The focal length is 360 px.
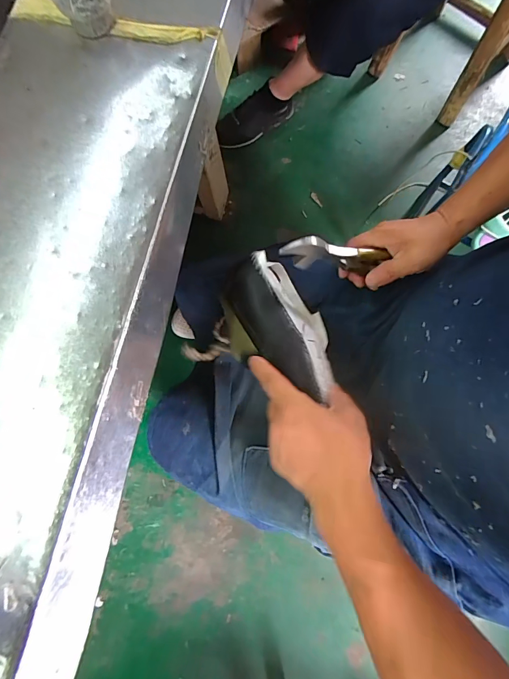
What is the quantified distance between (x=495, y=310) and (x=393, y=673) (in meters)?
0.266

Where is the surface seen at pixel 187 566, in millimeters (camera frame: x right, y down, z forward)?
(-166, 567, 960)

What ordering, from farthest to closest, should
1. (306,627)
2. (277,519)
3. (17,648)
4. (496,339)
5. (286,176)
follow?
(286,176) → (306,627) → (277,519) → (17,648) → (496,339)

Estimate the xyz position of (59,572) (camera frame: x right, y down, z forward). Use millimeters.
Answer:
(-154, 183, 306)

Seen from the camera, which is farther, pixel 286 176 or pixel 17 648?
pixel 286 176

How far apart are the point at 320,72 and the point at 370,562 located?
104.2 centimetres

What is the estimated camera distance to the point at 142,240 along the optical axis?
0.333 meters

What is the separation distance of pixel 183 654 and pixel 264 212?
3.800 feet

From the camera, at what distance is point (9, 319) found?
331 millimetres

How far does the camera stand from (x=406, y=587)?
0.260m

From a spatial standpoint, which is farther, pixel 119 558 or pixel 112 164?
pixel 119 558

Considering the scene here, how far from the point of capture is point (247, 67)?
3.541 feet

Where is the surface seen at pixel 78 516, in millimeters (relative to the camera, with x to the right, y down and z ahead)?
(-142, 143, 312)

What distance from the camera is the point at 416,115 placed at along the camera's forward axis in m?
1.081

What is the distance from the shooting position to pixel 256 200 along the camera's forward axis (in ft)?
3.443

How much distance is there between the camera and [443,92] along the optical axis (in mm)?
1096

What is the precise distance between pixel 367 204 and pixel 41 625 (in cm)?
111.0

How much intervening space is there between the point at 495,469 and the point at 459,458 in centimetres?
3.1

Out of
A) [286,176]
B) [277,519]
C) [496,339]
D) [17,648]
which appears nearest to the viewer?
[496,339]

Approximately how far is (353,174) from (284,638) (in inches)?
49.19

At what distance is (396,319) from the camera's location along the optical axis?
1.357 feet

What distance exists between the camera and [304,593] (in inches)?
36.32
